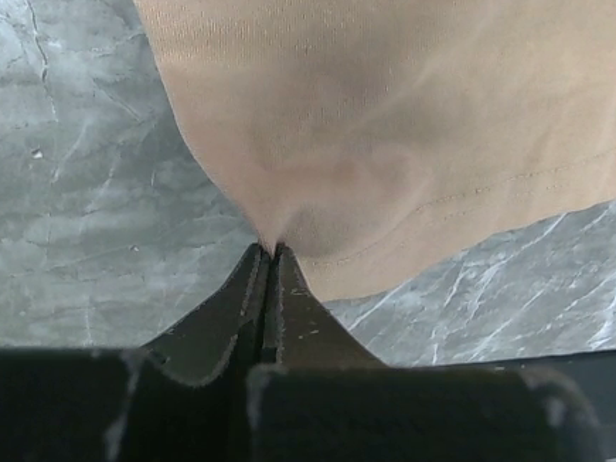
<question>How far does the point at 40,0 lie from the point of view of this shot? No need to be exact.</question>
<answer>5 inches</answer>
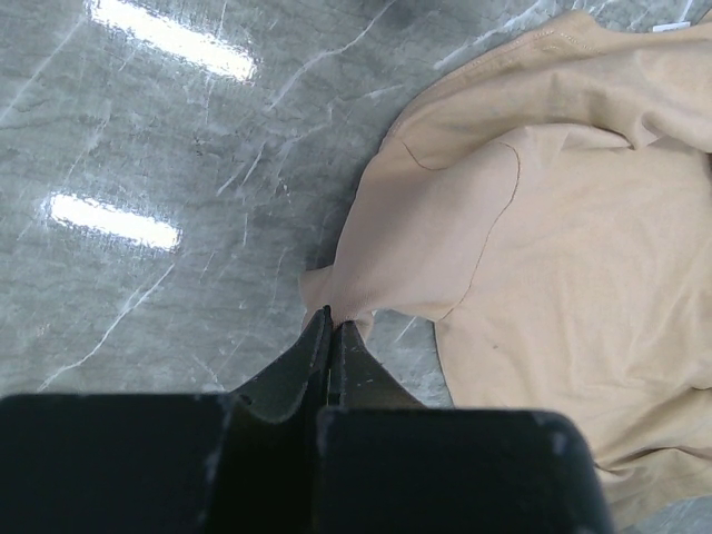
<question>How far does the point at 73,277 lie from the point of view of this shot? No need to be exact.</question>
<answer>10 inches</answer>
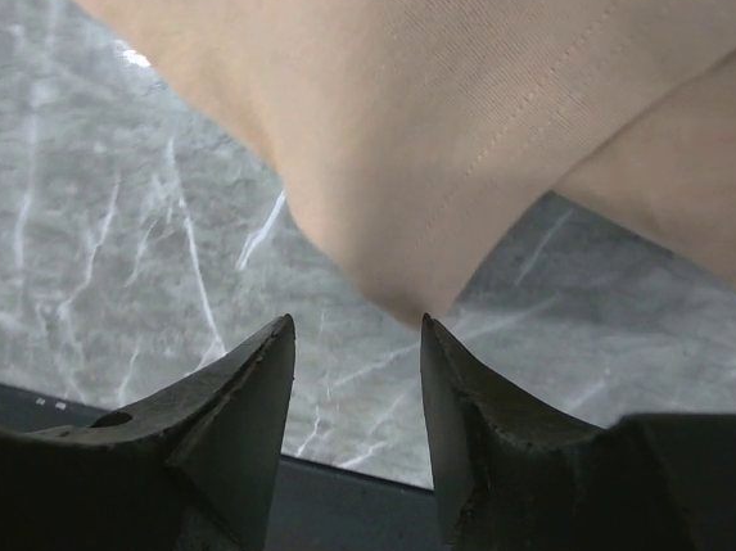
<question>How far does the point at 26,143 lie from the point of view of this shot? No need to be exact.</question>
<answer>7 inches</answer>
